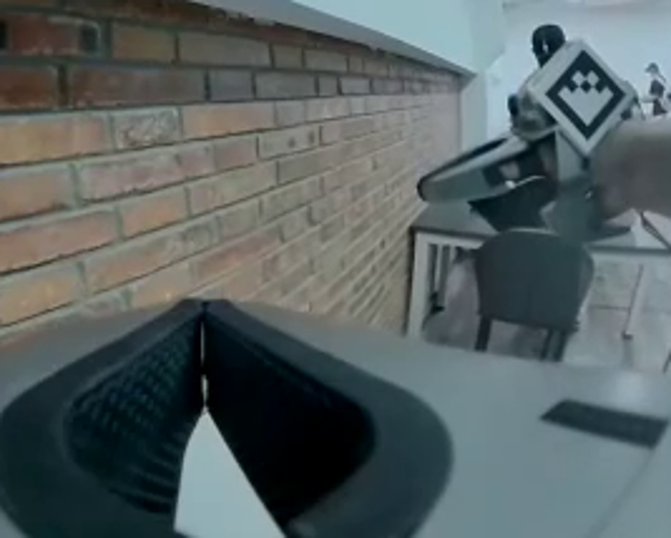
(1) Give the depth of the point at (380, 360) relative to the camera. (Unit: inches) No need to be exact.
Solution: roughly 4 inches
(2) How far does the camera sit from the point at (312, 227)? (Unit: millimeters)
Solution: roughly 908 millimeters
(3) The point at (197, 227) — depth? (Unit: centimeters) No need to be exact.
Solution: roughly 56 centimeters
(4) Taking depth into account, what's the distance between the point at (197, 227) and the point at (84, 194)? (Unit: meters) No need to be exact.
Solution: roughly 0.21 meters
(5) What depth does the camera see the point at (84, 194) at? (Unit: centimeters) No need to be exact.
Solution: roughly 37 centimeters
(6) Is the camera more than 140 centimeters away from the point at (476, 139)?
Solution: yes
